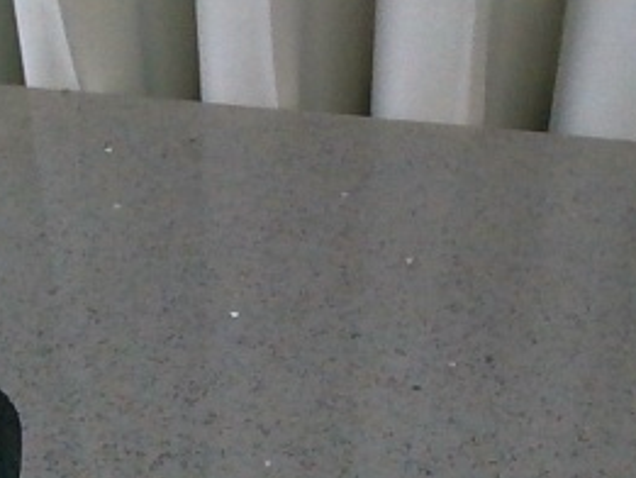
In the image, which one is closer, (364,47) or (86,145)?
(86,145)

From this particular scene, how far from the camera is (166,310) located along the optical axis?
1.656 feet

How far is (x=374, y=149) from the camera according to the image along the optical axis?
66.5 centimetres

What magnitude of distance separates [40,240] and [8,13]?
254mm

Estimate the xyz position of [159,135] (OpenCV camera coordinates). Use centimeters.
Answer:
(-11.0, -7.2, 67.5)

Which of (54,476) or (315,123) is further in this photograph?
(315,123)

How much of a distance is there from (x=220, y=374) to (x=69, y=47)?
33.6 centimetres

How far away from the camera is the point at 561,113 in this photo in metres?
0.707

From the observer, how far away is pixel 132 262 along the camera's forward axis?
21.32 inches

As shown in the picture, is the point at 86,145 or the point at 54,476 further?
the point at 86,145

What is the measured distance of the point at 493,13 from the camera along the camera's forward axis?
658 millimetres

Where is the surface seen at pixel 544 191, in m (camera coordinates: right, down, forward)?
(0.145, -0.030, 0.620)

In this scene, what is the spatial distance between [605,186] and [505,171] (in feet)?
0.211

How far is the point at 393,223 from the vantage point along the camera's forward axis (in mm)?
584

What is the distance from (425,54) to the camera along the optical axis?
0.673 metres

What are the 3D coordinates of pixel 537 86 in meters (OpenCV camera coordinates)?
(0.161, -0.112, 0.713)

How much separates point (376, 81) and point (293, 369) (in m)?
0.303

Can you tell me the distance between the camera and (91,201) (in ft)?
1.962

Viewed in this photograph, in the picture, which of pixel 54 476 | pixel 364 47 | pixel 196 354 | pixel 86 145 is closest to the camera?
pixel 54 476

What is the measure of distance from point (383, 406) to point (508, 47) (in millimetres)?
334

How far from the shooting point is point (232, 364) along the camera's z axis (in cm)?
47.0

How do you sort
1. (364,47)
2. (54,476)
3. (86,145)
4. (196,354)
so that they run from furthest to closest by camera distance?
(364,47), (86,145), (196,354), (54,476)

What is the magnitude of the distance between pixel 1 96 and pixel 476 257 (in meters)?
0.385
